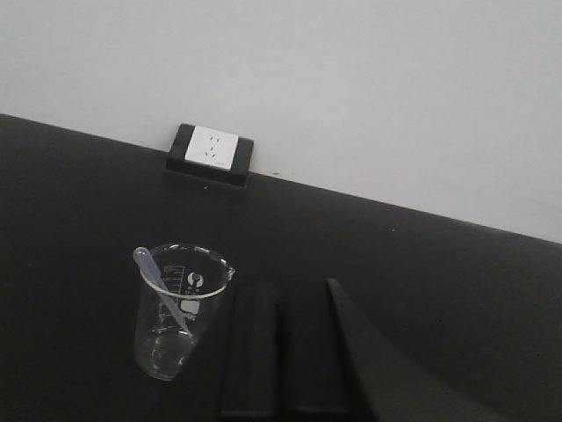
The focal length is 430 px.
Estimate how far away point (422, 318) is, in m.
0.558
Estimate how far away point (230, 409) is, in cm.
7.0
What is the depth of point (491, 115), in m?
0.837
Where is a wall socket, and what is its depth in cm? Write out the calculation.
Position in the image: (212, 147)
Edge pixels: (190, 142), (234, 153)
Apparent span = sqrt((234 - 190)^2 + (153 - 142)^2) = 45 px
Physical span: about 8.6 cm
Depth = focal length * physical span / apparent span = 430 * 8.6 / 45 = 82.2 cm
